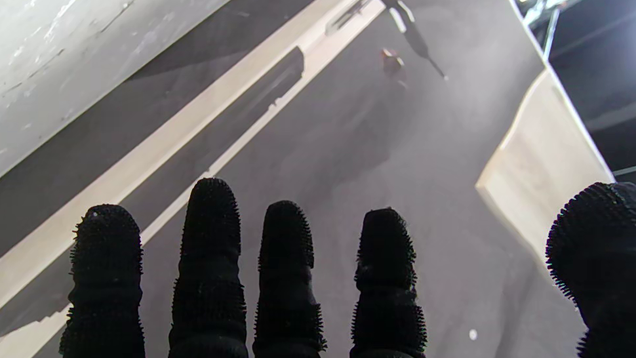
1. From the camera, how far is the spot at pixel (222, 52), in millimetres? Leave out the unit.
578
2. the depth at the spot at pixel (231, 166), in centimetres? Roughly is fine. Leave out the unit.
54
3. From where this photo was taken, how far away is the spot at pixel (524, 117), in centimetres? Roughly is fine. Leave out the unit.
99
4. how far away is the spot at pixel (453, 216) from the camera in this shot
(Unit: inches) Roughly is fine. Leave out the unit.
31
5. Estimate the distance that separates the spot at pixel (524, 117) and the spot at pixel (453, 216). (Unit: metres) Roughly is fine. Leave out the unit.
0.40
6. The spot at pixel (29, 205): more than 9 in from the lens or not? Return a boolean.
True
